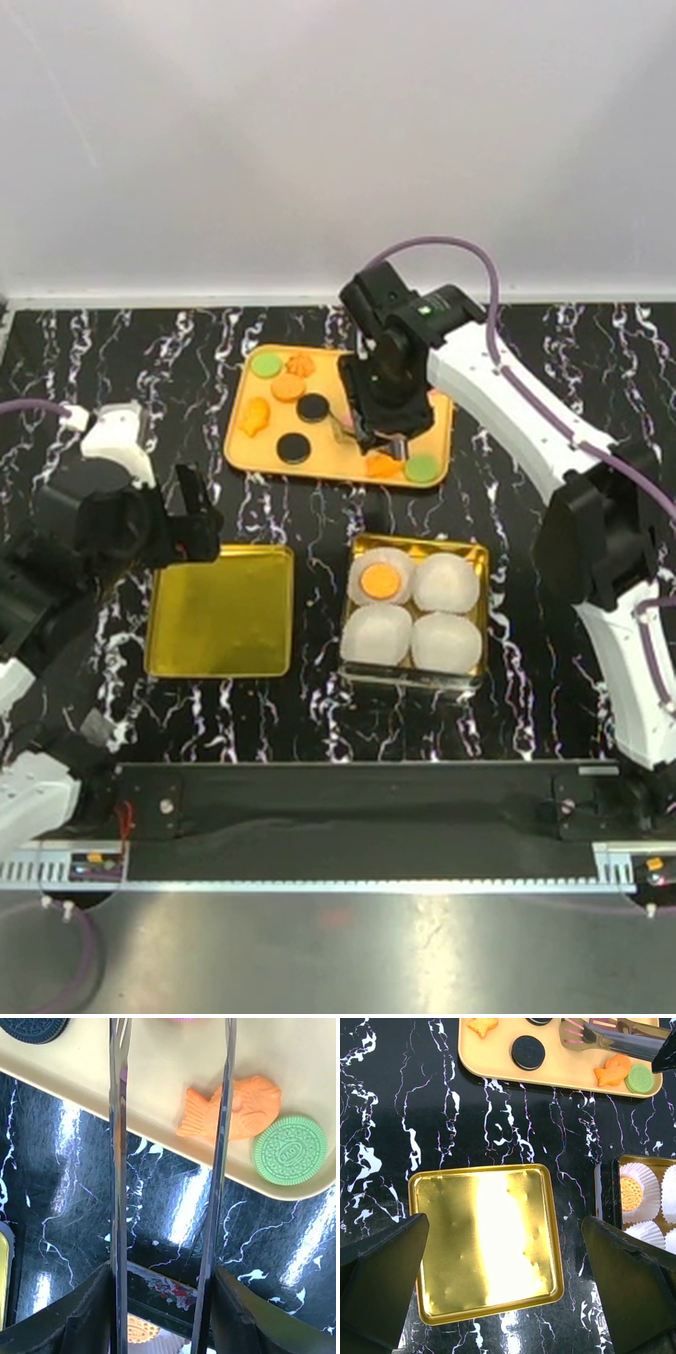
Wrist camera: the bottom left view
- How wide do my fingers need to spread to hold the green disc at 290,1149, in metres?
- About 0.045 meters
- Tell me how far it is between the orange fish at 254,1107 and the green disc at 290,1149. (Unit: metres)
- About 0.038 meters
